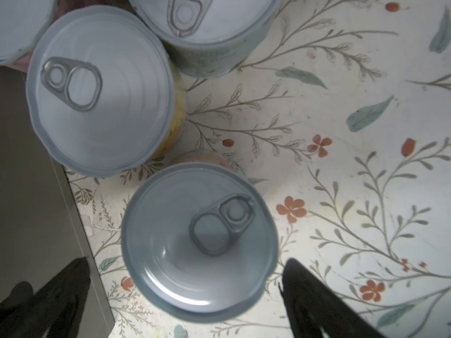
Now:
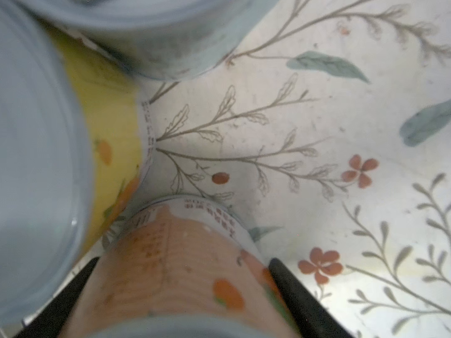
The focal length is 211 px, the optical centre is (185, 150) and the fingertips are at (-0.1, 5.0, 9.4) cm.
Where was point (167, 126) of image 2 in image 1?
[197, 106]
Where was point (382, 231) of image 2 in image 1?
[334, 188]
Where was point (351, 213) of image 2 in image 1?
[313, 173]
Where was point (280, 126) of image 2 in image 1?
[269, 112]
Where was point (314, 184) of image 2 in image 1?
[289, 151]
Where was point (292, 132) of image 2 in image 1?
[276, 116]
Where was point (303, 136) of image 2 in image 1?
[283, 119]
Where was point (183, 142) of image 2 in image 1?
[206, 117]
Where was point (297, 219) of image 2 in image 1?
[277, 175]
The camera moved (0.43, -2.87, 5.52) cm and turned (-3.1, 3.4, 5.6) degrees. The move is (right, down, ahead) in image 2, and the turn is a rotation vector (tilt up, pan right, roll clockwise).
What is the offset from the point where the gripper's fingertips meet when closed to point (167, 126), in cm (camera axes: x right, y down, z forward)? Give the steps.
Same point in image 1: (197, 106)
Lens distortion: small
Without the rotation = (197, 106) rotated by (3.1, -3.4, -5.6) degrees = (180, 94)
Disparity in y = 94 - 126 = -32 px
Pixels from centre = 94 - 150 = -56 px
Depth = (focal length × move down - pixels from centre × move ahead) / disparity = (211 × (-2.87) - (-56) × 5.52) / (-32) = (-605.57 - (-309.12)) / (-32) = -296.45 / (-32) = 9.3 cm
Right of the camera = (x - centre x) × depth / focal length = (167 - 185) × 9.3 / 211 = -0.8 cm
Down from the camera = (y - centre y) × depth / focal length = (126 - 150) × 9.3 / 211 = -1.1 cm
From the fingertips = (right, down, depth) - fingertips = (-0.8, -1.1, 9.3) - (-0.1, 5.0, 9.4) = (-0.7, -6.1, -0.1) cm
Would the fingertips close on that exact spot? no
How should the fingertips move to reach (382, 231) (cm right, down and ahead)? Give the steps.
Same point in image 1: (334, 188)
Lens distortion: small
Without the rotation = (334, 188) rotated by (3.1, -3.4, -5.6) degrees = (317, 162)
Disparity in y = 162 - 231 = -69 px
Pixels from centre = 162 - 150 = 12 px
Depth = (focal length × move down - pixels from centre × move ahead) / disparity = (211 × (-2.87) - 12 × 5.52) / (-69) = (-605.57 - 66.24) / (-69) = -671.81 / (-69) = 9.7 cm
Right of the camera ≈ 9.1 cm
Down from the camera ≈ 3.5 cm
From the fingertips = (right, down, depth) - fingertips = (9.1, 3.5, 9.7) - (-0.1, 5.0, 9.4) = (9.2, -1.5, 0.3) cm
Would the fingertips close on that exact spot? no
